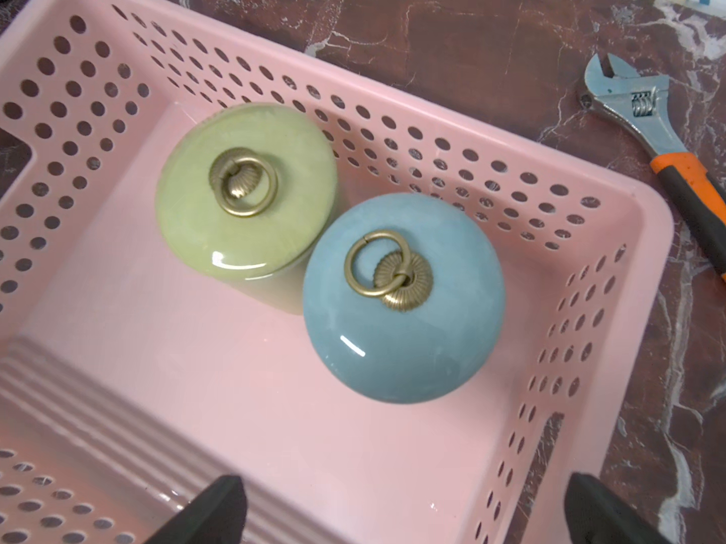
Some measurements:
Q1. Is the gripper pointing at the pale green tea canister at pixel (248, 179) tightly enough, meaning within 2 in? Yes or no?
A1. no

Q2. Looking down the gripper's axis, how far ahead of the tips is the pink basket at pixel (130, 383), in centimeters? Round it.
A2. Roughly 11 cm ahead of the tips.

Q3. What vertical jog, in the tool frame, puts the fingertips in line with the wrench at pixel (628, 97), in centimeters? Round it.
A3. Shift 10 cm up.

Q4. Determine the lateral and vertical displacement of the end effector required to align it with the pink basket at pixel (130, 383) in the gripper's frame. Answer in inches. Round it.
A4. You'd move 7 in left and 2 in down.

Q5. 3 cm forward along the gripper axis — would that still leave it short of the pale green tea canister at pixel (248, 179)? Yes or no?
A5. yes

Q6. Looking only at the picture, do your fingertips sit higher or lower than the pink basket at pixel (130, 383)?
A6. In the picture, the fingertips appear lower than the pink basket at pixel (130, 383).

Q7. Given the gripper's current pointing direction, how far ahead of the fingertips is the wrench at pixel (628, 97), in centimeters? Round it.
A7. The wrench at pixel (628, 97): 20 cm.

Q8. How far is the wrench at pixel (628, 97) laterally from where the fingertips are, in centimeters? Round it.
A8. That's 15 cm right.

